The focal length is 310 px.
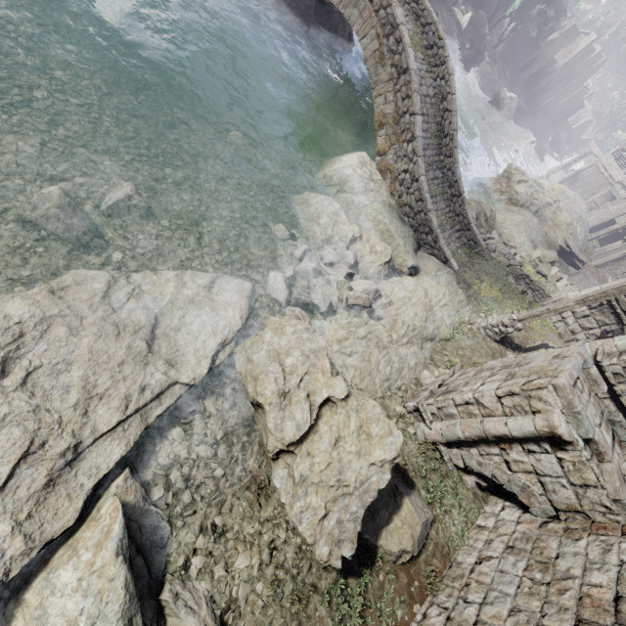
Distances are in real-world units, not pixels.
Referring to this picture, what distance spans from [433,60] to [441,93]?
1.39 metres

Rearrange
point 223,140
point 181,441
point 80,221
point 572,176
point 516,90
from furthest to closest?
point 516,90 > point 572,176 > point 223,140 > point 80,221 > point 181,441

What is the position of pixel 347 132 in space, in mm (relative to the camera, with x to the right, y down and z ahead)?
(1753, -9112, 15805)

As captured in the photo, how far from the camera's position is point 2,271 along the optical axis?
18.7 ft

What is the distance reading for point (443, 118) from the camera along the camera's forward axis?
14445 millimetres

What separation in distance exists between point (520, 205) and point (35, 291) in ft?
94.5

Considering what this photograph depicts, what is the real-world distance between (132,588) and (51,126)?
9711mm

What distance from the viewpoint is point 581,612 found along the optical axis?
4609 mm

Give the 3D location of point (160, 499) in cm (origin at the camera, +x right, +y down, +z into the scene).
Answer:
(-248, 303, 510)

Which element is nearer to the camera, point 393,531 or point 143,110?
point 393,531

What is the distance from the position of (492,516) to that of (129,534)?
720 cm

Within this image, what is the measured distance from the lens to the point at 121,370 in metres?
5.36

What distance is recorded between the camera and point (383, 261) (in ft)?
36.4

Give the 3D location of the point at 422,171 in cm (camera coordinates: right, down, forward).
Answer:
(430, -558, 1235)

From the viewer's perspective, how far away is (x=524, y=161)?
47.8 m

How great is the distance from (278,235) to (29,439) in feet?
25.1

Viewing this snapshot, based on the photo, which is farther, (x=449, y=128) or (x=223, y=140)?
(x=449, y=128)

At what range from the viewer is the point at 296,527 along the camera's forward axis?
15.3 feet

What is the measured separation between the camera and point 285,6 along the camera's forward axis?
14.2 metres

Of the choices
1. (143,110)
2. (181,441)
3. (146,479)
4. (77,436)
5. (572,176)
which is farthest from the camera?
(572,176)

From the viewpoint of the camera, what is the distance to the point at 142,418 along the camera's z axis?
5270mm

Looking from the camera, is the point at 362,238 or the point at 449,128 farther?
the point at 449,128

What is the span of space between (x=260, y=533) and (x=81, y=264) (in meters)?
6.29
